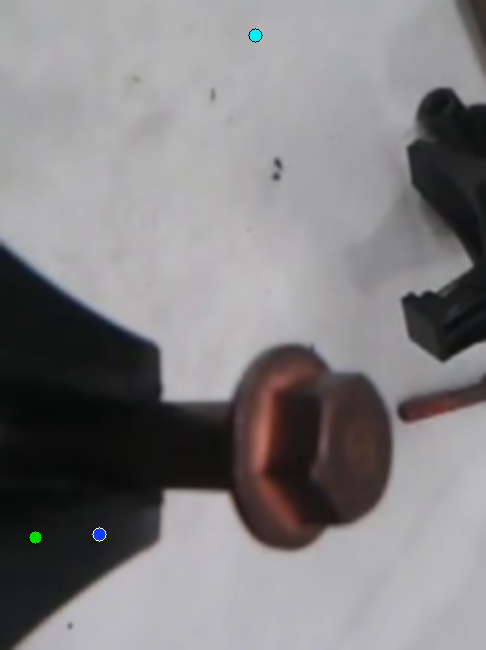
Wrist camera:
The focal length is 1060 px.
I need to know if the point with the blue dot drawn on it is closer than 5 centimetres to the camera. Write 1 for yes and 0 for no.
0

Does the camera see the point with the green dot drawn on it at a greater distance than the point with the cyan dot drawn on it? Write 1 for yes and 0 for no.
0

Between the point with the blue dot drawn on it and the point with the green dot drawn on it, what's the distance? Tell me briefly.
Approximately 1.1 centimetres.

